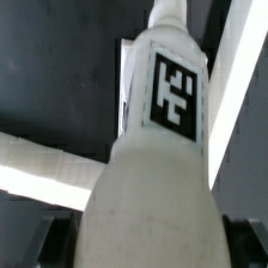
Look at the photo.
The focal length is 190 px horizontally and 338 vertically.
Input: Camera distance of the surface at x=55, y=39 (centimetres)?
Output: 18.7 cm
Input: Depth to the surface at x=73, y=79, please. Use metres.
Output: 0.201 m
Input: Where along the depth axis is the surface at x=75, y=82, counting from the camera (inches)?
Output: 7.9 in
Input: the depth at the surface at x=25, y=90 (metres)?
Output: 0.203 m
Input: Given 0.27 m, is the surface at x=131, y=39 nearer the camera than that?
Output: yes
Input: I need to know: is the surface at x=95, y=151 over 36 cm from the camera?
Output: no
